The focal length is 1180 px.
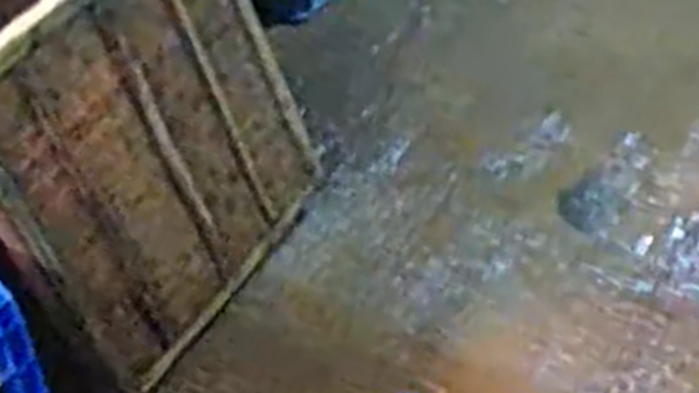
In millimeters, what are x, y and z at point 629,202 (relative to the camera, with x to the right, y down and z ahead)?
(512, 11, 2223)

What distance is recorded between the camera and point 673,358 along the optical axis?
192.5 centimetres

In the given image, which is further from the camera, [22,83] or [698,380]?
[698,380]

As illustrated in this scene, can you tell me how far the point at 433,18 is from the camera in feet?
8.699

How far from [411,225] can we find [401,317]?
0.231m

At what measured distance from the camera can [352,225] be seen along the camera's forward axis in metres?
2.112

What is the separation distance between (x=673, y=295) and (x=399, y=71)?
30.14 inches

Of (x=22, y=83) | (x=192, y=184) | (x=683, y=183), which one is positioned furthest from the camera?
(x=683, y=183)

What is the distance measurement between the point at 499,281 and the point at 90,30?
32.29 inches

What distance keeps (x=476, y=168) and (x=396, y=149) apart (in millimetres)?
155

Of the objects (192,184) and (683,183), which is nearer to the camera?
(192,184)

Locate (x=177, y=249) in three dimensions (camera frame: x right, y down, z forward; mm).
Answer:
(-271, 83, 1851)

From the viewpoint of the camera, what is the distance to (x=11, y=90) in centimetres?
160.8

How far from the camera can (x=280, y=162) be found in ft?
6.882

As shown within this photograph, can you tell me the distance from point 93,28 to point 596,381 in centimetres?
94.5

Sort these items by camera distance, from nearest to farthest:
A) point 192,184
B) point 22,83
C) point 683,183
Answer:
point 22,83 < point 192,184 < point 683,183

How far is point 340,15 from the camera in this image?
2.574 meters

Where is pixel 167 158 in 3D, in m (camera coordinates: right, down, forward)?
(-0.283, -0.060, 1.824)

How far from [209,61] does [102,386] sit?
55.0 cm

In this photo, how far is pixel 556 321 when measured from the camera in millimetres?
1987

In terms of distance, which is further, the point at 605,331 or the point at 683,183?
the point at 683,183

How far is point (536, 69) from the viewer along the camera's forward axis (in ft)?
8.264

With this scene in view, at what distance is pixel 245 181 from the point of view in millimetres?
1998
